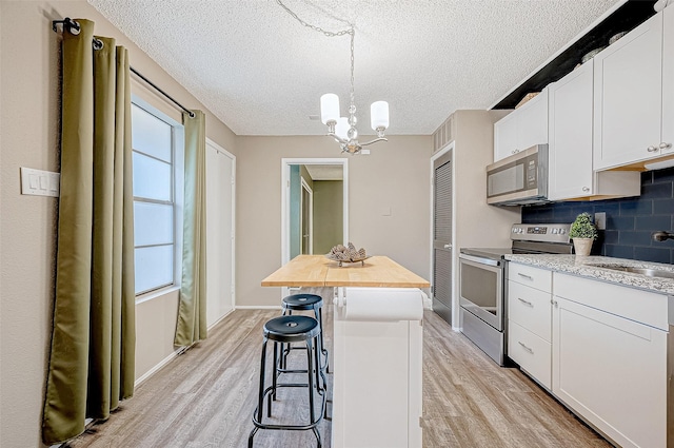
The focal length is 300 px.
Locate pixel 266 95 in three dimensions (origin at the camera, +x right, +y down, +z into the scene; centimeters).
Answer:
(-68, -126, 297)

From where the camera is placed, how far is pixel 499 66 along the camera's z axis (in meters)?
2.45

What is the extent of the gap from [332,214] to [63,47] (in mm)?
6506

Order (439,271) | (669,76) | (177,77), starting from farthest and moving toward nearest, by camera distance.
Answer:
(439,271) → (177,77) → (669,76)

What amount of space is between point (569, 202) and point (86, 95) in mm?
3496

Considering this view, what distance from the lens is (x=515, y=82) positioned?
2.72 metres

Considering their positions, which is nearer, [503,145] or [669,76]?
[669,76]

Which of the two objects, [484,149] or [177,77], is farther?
[484,149]

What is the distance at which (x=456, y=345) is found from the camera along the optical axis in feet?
9.67

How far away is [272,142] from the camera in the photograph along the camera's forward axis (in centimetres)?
424

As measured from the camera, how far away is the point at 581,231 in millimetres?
2273

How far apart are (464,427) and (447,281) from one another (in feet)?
6.68

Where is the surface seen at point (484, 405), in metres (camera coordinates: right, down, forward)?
(0.95, 1.16, 1.95)

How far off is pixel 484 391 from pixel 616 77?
7.05 feet

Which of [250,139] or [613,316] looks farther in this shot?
[250,139]

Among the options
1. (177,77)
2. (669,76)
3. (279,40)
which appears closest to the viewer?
(669,76)

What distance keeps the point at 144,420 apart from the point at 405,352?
1590 millimetres

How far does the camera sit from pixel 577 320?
5.80 feet

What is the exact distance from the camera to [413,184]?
420 cm

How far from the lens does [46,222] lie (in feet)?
4.94

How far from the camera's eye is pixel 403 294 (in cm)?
145

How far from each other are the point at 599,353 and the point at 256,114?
3.54 metres

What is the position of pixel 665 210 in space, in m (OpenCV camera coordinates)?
(1.99, -0.08, 1.84)
